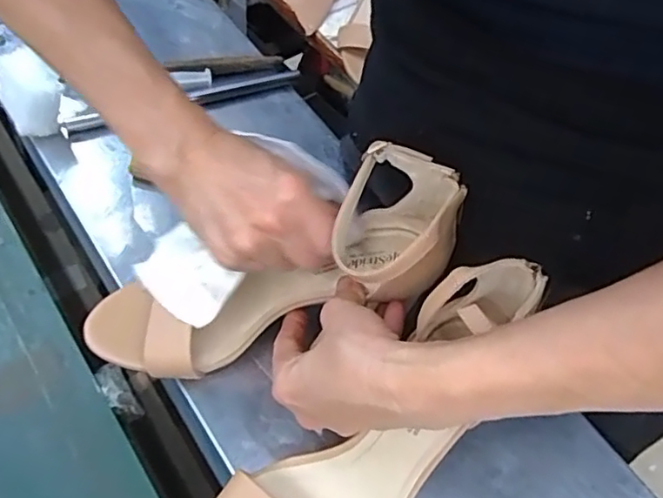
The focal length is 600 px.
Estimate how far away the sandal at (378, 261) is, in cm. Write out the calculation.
Opposite edges: (123, 368), (458, 174)
Physical span ≈ 24.4 cm
Span in the image = √((458 - 123)² + (368 - 174)²) = 387 px
Depth = focal length × physical span / span in the image = 600 × 24.4 / 387 = 37.8 cm
